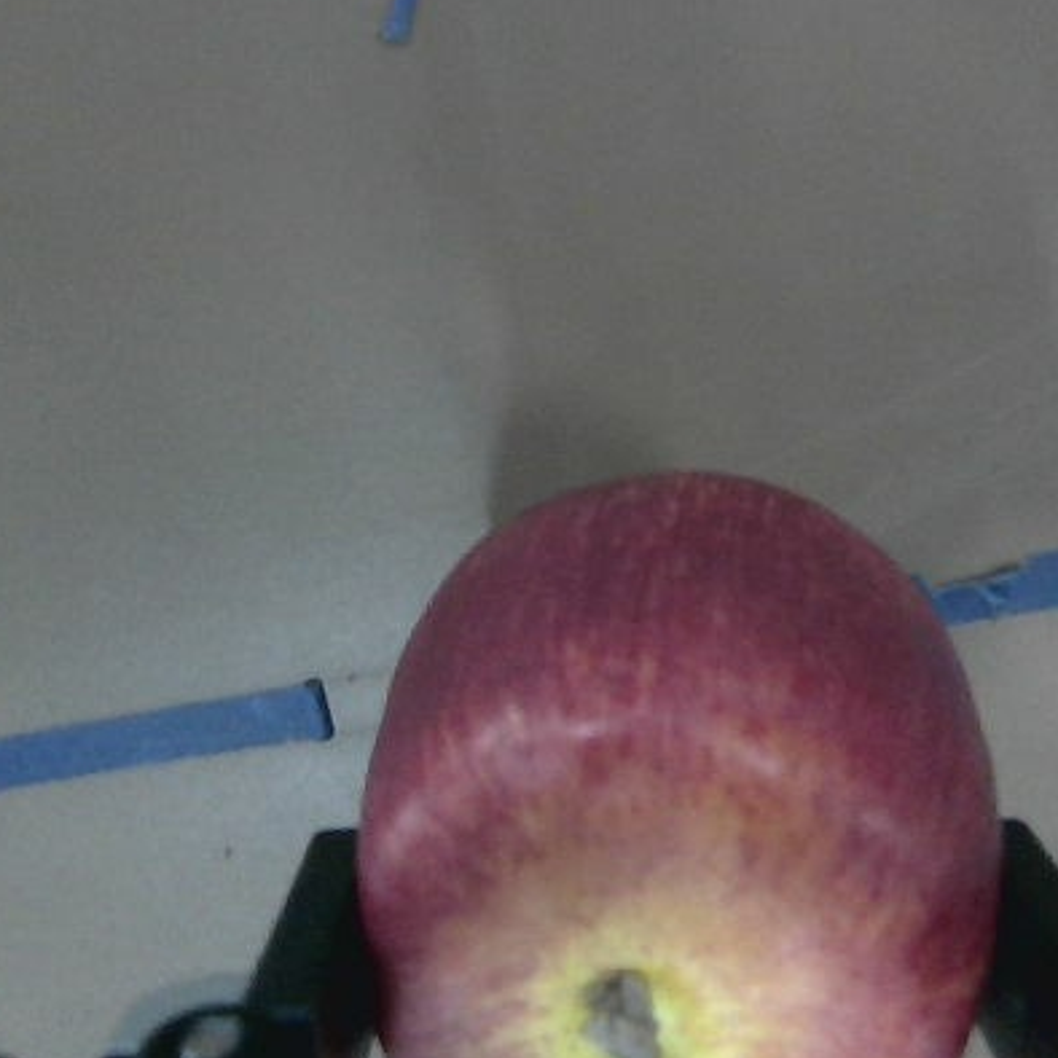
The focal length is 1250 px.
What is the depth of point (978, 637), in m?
0.20
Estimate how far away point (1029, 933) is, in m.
0.12
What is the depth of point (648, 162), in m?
0.18
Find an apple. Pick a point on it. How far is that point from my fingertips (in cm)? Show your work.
Where the fingertips would meet: at (663, 879), depth ≈ 16.0 cm
Apple: at (683, 831), depth ≈ 11.9 cm
Forward = object depth - fingertip depth = 11.9 - 16.0 = -4.1 cm
Right of the fingertips ≈ -0.1 cm
Down from the fingertips ≈ -1.9 cm
Total distance = √(forward² + right² + down²) = √((-4.1)² + (-0.1)² + (-1.9)²) = 4.5 cm
